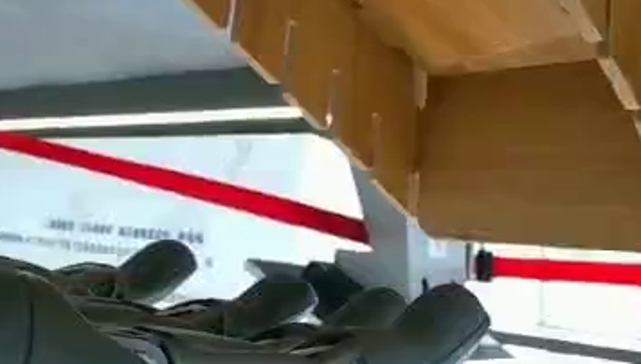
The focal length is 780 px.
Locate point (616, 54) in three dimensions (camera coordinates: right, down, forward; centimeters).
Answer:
(6.6, -2.9, 17.6)

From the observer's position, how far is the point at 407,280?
4.233 ft

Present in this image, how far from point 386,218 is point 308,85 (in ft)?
3.539

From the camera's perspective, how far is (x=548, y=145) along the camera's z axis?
26.0 cm

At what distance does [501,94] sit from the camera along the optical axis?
0.275m

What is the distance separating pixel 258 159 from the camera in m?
3.206

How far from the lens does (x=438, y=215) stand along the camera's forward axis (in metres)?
0.283

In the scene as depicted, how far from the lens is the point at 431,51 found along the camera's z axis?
279 mm

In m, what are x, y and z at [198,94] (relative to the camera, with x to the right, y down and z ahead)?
(-0.533, -0.383, 3.350)

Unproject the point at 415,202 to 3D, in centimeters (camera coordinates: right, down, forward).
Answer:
(3.4, 0.7, 29.0)

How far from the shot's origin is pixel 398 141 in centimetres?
28.6

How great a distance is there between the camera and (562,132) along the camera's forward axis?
0.845ft

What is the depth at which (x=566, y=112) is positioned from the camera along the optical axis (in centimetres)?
25.8
